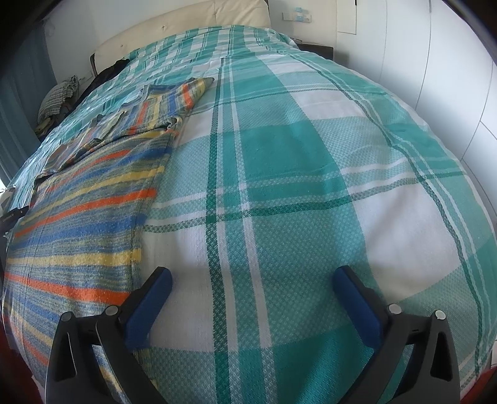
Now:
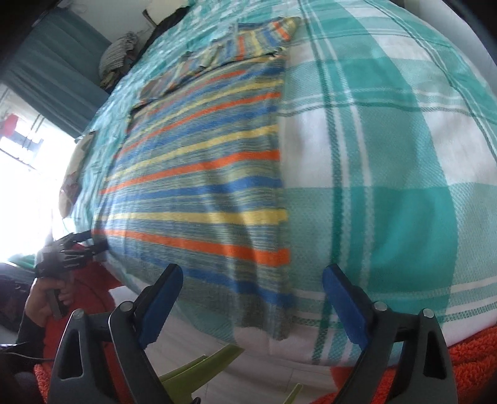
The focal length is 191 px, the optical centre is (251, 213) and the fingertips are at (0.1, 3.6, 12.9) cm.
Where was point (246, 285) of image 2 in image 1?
out of view
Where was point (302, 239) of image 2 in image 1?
out of view
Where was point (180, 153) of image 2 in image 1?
[52, 264]
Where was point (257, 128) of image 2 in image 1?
[117, 252]
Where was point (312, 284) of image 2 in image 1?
out of view
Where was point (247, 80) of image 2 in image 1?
[124, 167]
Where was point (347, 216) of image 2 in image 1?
[236, 390]
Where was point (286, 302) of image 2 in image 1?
out of view
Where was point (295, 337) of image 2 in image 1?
out of view
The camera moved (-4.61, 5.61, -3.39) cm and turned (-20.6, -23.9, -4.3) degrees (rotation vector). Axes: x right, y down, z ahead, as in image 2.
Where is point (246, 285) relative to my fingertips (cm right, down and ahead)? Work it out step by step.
Same point in image 1: out of view, so can't triangulate
Estimated depth ≈ 13.6 cm
Right of the camera ≈ -0.4 cm
Down from the camera ≈ 5.4 cm
Offset = (right, down, depth) - fingertips = (-0.4, 5.4, 13.6) - (0.1, 3.6, 12.9) = (-0.5, 1.8, 0.7) cm
Would closing now pinch that exact spot? no
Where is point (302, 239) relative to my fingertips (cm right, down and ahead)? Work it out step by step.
Same point in image 1: out of view, so can't triangulate
Estimated depth ≈ 13.0 cm
Right of the camera = (x - centre x) · depth / focal length = (302 - 251) · 13.0 / 191 = 3.5 cm
Down from the camera = (y - centre y) · depth / focal length = (239 - 213) · 13.0 / 191 = 1.8 cm
Offset = (right, down, depth) - fingertips = (3.5, 1.8, 13.0) - (0.1, 3.6, 12.9) = (3.4, -1.8, 0.1) cm
Would closing now pinch that exact spot? maybe
